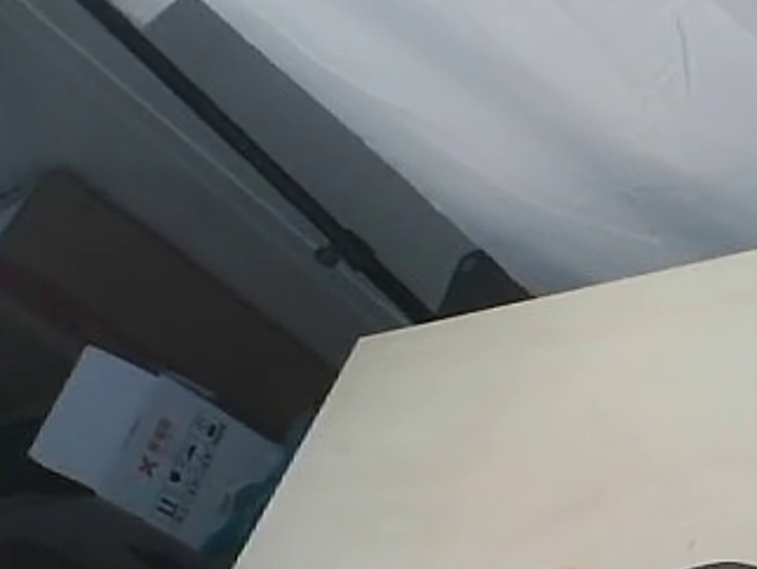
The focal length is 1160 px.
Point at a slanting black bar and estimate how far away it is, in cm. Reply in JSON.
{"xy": [198, 97], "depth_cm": 104.5}
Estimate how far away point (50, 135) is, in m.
1.831
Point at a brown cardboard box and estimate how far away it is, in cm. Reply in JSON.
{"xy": [85, 278], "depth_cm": 187.9}
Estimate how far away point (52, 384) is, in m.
1.904
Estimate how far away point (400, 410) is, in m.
1.004
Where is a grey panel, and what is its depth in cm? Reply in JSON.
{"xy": [285, 114], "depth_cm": 105.4}
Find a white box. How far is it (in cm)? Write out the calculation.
Pixel: (156, 450)
Edges: (61, 394), (236, 496)
Apparent span = √((236 − 61)² + (496 − 394)²) = 203 px
Real span ≈ 31.0 cm
Depth = focal length × real span ÷ apparent span = 1160 × 31.0 ÷ 203 = 177.1 cm
